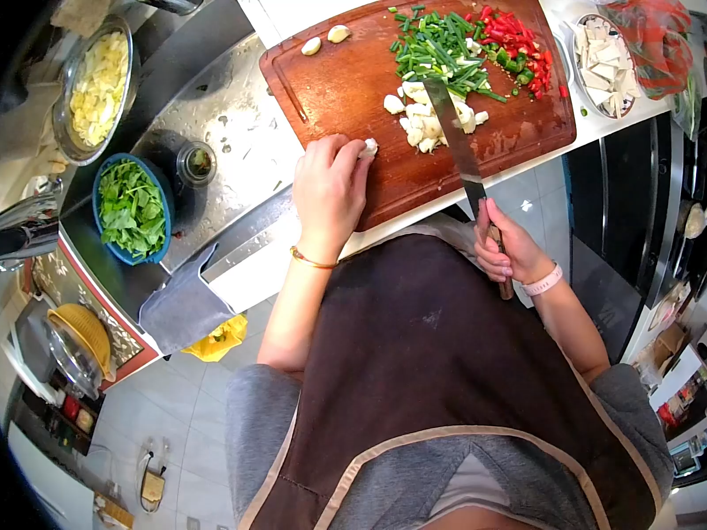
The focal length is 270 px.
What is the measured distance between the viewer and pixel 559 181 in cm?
109.3

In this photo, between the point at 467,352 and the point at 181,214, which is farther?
the point at 181,214

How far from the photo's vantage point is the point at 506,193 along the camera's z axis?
1.260 meters

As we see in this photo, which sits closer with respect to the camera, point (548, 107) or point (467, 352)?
point (467, 352)

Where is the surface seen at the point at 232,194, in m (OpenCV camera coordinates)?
(-0.279, -0.157, 0.564)

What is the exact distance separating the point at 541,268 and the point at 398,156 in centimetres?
23.7

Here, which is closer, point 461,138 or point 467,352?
point 467,352

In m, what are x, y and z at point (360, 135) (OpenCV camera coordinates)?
(0.005, -0.156, 0.302)

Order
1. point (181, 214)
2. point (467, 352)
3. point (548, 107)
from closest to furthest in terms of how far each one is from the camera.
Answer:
point (467, 352)
point (548, 107)
point (181, 214)

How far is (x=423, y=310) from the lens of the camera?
29.9 centimetres

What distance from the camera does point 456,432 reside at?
0.153m

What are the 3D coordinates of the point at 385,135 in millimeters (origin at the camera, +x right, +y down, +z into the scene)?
(36, -157, 304)

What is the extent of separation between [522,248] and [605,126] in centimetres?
35.0

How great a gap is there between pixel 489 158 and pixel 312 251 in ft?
0.866

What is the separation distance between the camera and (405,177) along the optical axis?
0.336 meters

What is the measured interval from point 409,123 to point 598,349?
39.4 cm

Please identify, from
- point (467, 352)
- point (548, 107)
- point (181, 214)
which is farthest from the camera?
point (181, 214)

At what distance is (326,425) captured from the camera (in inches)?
7.71

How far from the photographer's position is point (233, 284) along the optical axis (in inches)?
17.50

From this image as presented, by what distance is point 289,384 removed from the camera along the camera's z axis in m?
0.280

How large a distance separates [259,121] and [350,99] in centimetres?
29.1

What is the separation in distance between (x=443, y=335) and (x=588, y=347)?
0.217 metres

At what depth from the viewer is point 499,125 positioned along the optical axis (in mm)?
292
